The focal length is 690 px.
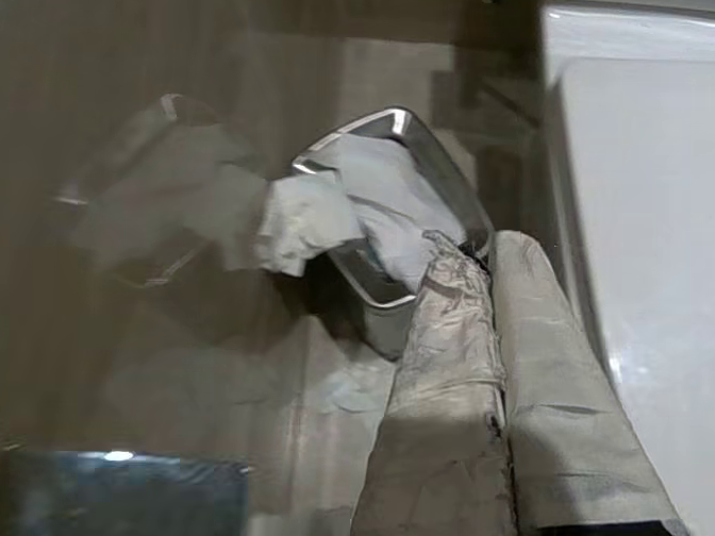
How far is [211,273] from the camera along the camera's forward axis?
1.936 ft

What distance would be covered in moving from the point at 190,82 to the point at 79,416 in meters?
0.257

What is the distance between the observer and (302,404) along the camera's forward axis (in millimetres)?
1019

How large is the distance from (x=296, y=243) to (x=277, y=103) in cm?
15.7

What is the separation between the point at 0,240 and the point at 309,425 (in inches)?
29.73

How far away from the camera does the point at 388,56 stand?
123.3 centimetres

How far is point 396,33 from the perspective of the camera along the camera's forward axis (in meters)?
1.186

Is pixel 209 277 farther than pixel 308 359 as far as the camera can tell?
No

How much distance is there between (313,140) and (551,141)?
41.4 cm

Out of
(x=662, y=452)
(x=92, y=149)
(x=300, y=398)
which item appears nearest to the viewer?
(x=92, y=149)

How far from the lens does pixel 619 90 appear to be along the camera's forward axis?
638 mm

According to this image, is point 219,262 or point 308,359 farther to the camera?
point 308,359

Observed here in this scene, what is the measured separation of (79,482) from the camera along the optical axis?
0.307 m

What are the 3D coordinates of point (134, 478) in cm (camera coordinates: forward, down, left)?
(30.8, 9.2, 9.6)

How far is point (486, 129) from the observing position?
1.168 metres

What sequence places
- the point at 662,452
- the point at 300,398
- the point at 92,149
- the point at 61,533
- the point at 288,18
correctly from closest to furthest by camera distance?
1. the point at 61,533
2. the point at 92,149
3. the point at 662,452
4. the point at 288,18
5. the point at 300,398

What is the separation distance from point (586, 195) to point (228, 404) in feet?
1.256

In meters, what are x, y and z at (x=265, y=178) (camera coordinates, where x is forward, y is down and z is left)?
(0.750, -0.094, 0.095)

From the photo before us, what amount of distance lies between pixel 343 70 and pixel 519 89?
304 mm

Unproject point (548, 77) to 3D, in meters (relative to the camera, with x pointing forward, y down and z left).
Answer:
(0.678, -0.188, -0.189)

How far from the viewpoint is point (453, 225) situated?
31.05 inches

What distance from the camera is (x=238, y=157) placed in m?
0.649

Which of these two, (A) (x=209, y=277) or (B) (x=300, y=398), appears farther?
(B) (x=300, y=398)
